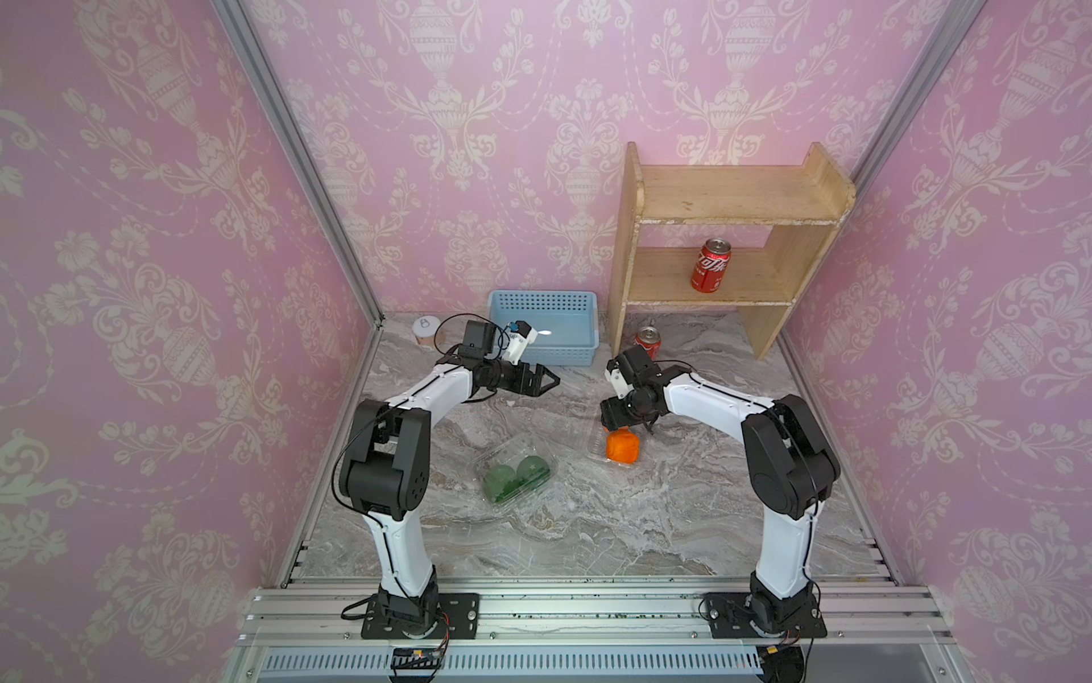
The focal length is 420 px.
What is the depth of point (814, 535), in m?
0.844
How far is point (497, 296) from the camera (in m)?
1.180
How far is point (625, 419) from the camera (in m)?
0.878
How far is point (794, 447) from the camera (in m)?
0.562
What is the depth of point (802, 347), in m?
1.176
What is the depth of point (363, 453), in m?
0.520
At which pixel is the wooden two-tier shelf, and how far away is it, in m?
(766, 283), 0.998 m
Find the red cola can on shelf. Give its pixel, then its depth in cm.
(707, 277), 94.9 cm
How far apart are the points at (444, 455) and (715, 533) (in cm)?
59.8
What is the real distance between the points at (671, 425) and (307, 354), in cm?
85.0
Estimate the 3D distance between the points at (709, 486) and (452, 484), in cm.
55.4
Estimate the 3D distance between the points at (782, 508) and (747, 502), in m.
0.398
